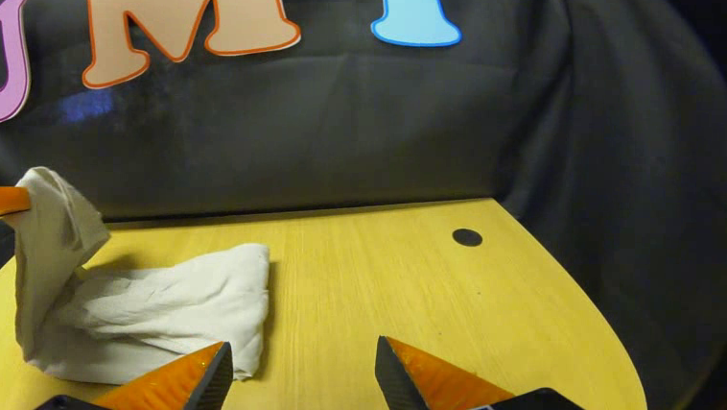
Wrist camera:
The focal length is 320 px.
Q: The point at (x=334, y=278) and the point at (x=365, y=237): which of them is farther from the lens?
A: The point at (x=365, y=237)
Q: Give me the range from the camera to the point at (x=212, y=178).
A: About 468 millimetres
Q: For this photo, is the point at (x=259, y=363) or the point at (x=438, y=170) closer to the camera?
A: The point at (x=259, y=363)
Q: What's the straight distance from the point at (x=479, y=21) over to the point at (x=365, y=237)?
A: About 496 millimetres
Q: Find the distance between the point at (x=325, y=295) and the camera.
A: About 395 millimetres
